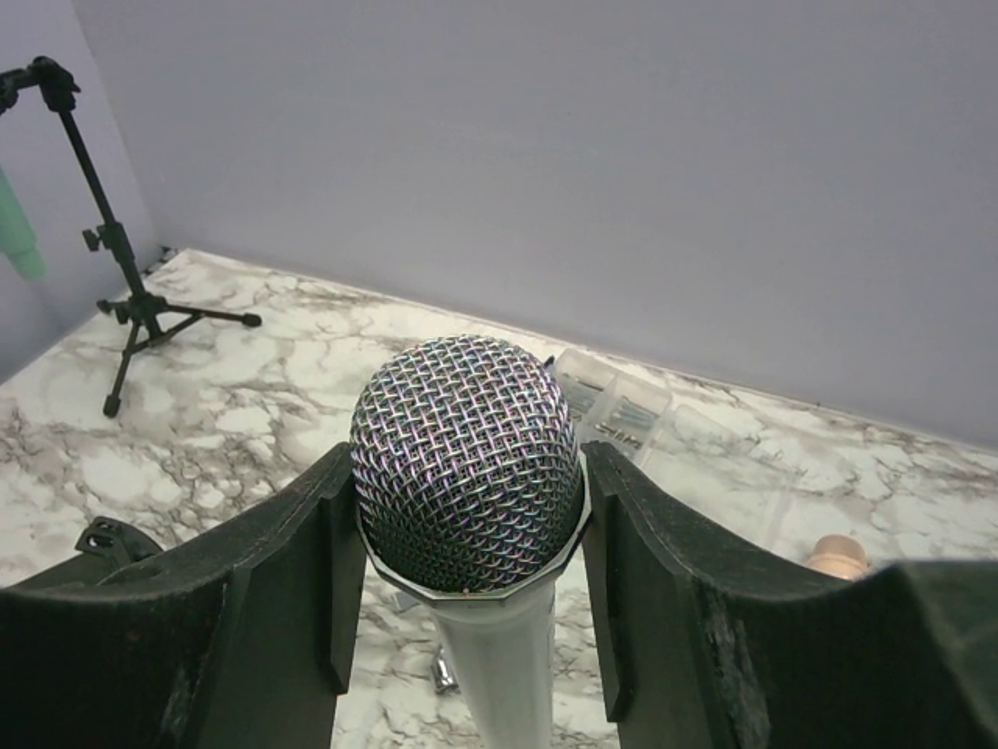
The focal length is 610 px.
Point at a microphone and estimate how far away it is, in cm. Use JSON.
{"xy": [470, 472], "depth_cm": 10.7}
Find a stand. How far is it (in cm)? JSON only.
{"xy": [141, 311], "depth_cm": 65.6}
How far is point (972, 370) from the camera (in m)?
0.643
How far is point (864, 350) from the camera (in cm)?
66.5
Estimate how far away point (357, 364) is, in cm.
71.1
